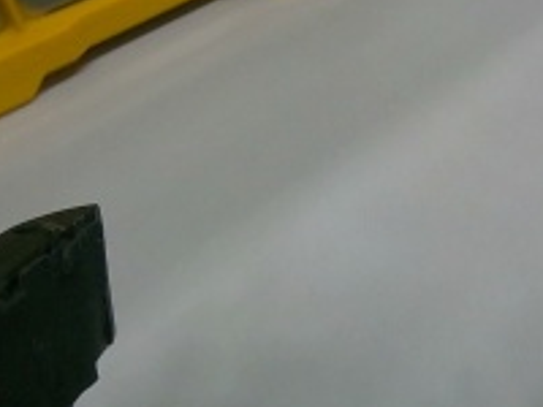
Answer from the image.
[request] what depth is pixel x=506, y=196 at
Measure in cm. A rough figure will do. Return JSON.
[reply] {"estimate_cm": 21}
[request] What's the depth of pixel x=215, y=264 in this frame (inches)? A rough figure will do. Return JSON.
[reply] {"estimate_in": 8}
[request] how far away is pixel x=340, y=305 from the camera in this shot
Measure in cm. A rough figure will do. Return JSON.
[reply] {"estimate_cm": 18}
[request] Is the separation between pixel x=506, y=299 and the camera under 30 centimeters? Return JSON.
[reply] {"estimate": true}
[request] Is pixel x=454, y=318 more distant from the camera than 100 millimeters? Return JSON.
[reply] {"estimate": true}
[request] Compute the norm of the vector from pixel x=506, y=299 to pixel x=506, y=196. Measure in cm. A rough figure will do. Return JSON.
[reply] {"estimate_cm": 4}
